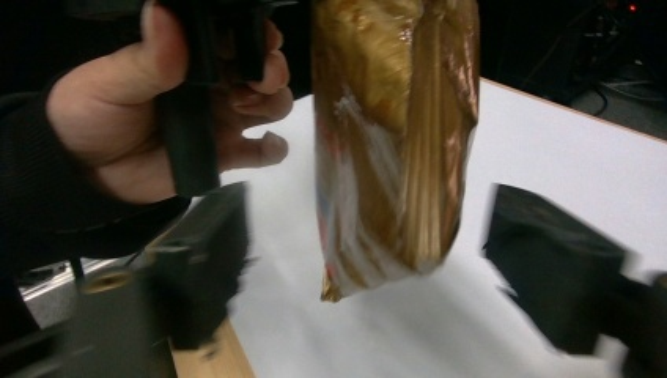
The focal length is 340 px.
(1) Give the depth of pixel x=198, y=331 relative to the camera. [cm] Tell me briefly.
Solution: The camera is separated from pixel x=198, y=331 by 7 cm.
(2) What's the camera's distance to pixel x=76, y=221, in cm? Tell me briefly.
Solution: Pixel x=76, y=221 sits 20 cm from the camera.
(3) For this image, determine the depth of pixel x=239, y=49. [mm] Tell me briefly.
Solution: Measured from the camera, pixel x=239, y=49 is 159 mm away.
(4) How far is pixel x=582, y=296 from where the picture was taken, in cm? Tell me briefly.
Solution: From where the picture was taken, pixel x=582, y=296 is about 6 cm away.
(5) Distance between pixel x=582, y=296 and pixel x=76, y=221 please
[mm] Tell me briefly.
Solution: The distance separating pixel x=582, y=296 and pixel x=76, y=221 is roughly 239 mm.
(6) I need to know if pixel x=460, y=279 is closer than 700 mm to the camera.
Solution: yep
